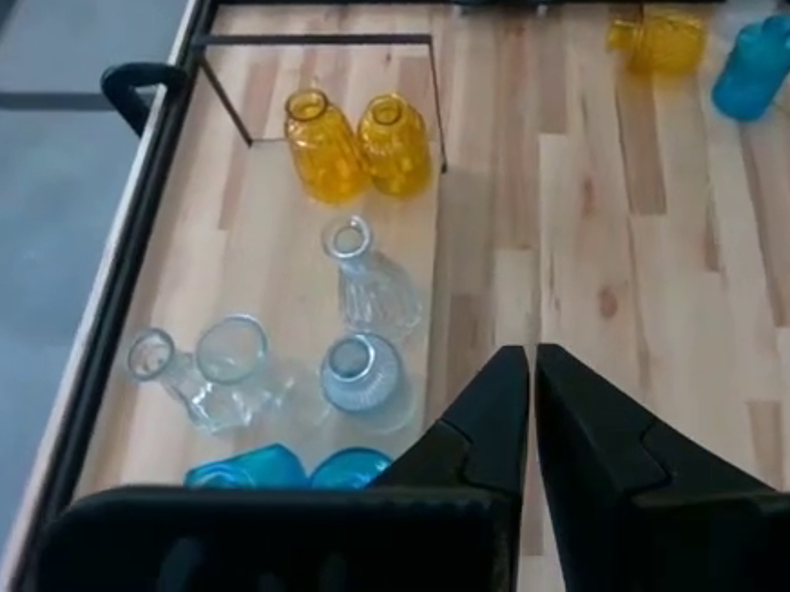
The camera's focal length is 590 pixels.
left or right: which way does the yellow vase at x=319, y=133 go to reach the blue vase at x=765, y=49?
right
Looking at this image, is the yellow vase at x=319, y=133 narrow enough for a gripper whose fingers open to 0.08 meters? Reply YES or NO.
YES
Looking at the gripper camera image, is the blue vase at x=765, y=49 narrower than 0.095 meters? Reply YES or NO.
YES
